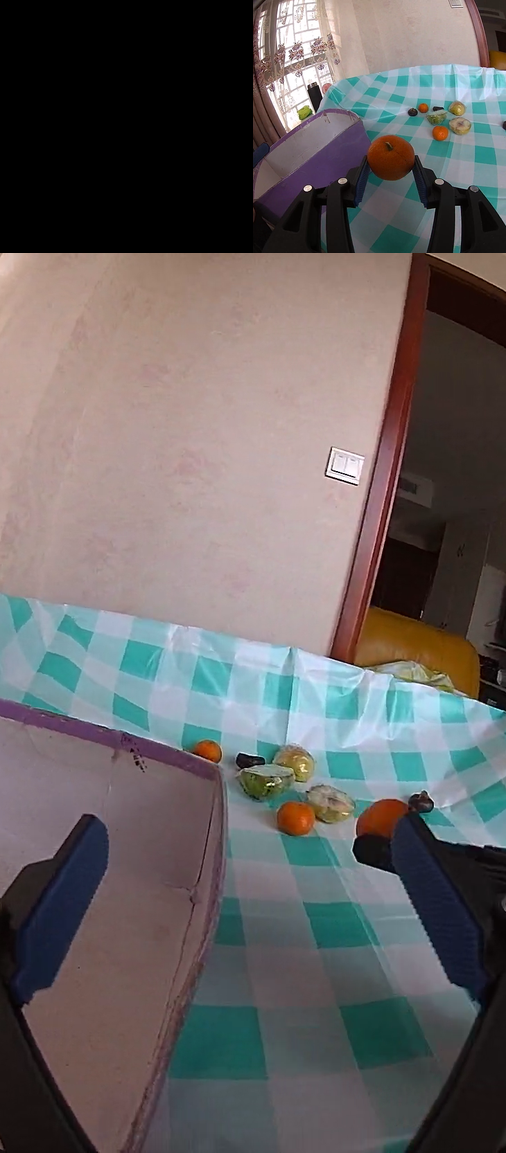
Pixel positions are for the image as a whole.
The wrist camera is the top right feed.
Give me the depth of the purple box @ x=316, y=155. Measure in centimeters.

16.0

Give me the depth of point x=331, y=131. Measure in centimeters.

42.6

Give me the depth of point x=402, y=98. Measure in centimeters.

50.0

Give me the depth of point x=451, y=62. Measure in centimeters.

63.9

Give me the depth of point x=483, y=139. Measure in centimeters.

22.5

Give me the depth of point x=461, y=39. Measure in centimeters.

48.8

